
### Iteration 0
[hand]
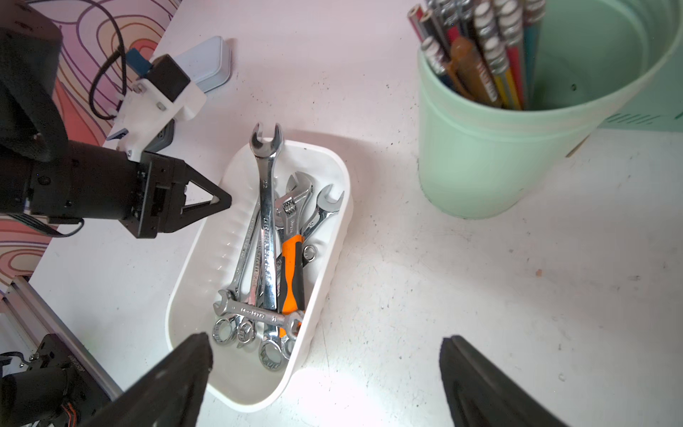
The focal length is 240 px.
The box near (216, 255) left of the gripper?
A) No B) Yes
B

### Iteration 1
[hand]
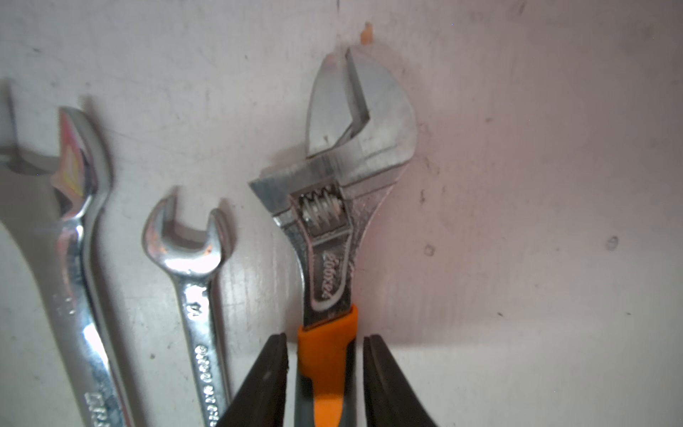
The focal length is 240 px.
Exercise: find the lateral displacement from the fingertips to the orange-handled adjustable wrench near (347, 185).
0.005 m to the right
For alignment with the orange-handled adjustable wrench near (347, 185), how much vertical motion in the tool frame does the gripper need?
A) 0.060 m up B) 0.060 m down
A
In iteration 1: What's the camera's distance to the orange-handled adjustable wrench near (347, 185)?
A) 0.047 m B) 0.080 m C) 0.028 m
B
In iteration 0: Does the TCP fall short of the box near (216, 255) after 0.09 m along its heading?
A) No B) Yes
B
